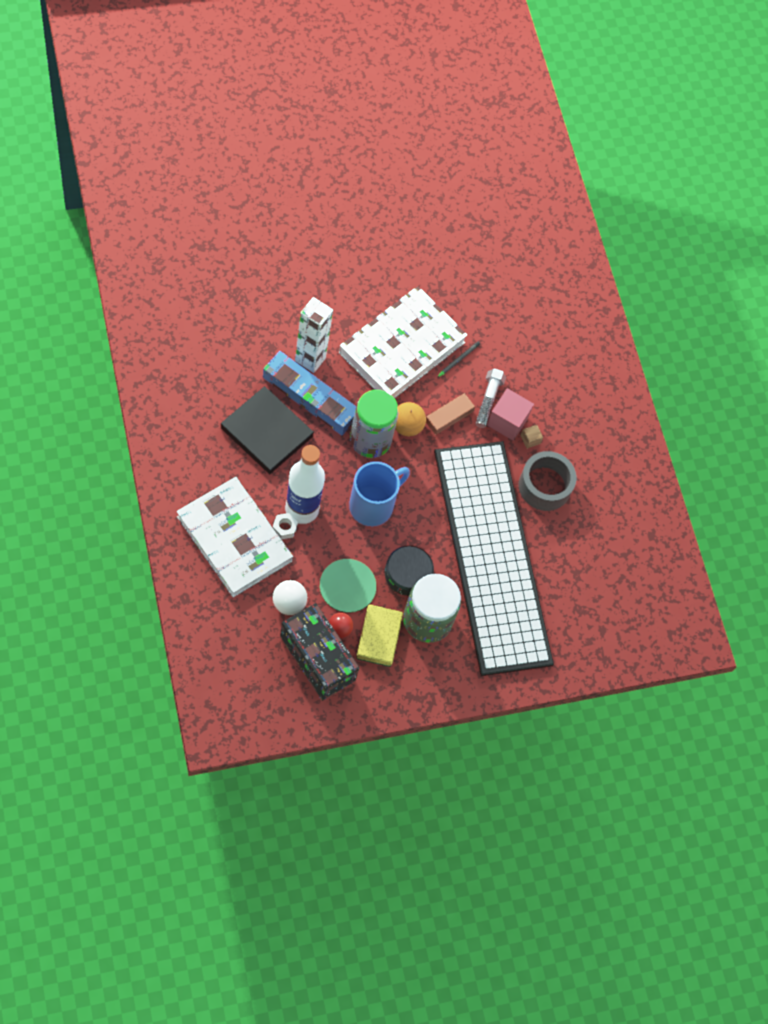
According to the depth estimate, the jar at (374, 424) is 2.93 meters from the camera.
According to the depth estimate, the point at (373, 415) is 2.94 meters from the camera.
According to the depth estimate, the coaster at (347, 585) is 2.95 meters from the camera.
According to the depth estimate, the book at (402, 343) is 3.12 meters from the camera.
